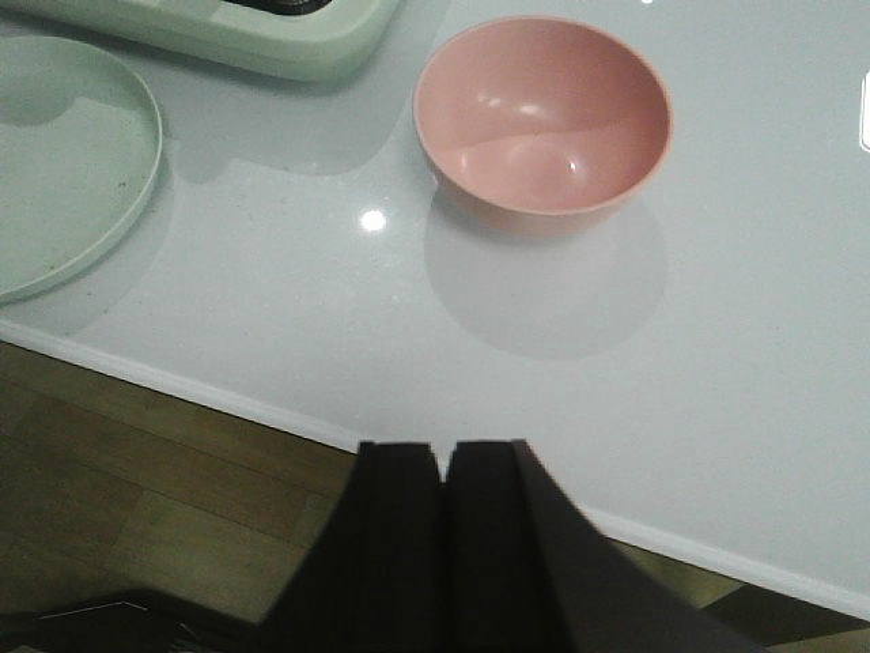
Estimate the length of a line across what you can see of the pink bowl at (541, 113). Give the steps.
Actual size ≈ 12.6 cm
Opposite edges: (430, 159), (660, 83)
Size in the image = sqrt((660 - 430)^2 + (159 - 83)^2) = 242 px
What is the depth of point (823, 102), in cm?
44.2
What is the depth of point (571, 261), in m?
0.381
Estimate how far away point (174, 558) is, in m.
1.057
